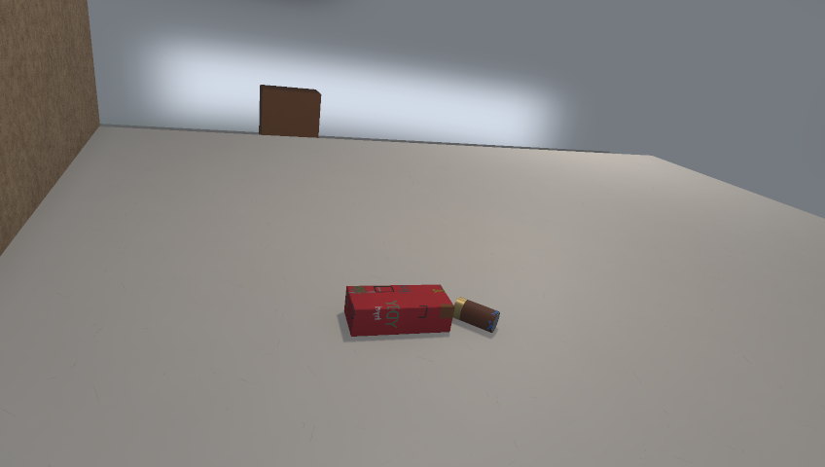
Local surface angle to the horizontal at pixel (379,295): 0 degrees
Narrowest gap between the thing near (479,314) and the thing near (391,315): 0.009 m
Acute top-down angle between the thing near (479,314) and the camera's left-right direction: 28 degrees
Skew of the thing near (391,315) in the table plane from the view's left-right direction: 16 degrees
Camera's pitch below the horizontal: 23 degrees
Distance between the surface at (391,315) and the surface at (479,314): 0.104 m
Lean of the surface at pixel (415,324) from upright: 0 degrees
